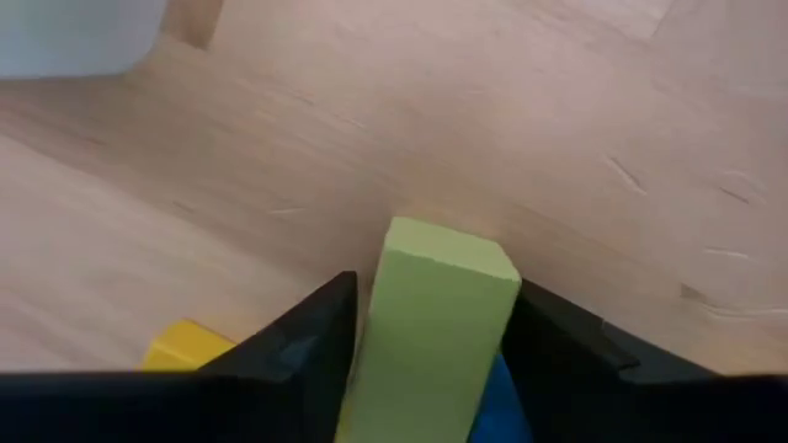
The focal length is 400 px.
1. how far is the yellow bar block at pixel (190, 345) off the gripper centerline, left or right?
left: 6.7 cm
